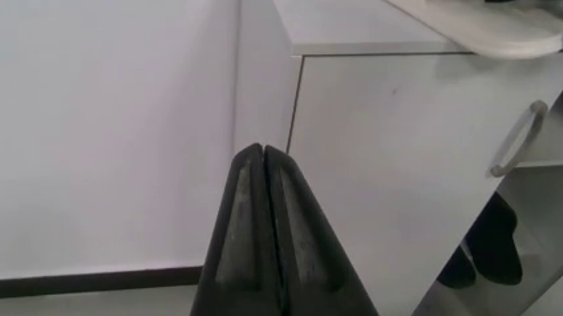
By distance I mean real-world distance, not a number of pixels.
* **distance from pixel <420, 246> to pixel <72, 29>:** 21.7 inches.
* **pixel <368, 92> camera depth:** 15.8 inches.
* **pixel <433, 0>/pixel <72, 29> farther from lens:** Pixel <72, 29>.
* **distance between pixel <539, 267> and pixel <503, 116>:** 19.1 inches.
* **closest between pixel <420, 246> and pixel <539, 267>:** Pixel <420, 246>.
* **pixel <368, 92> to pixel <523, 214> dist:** 24.0 inches.
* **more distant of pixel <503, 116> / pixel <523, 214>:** Pixel <523, 214>.
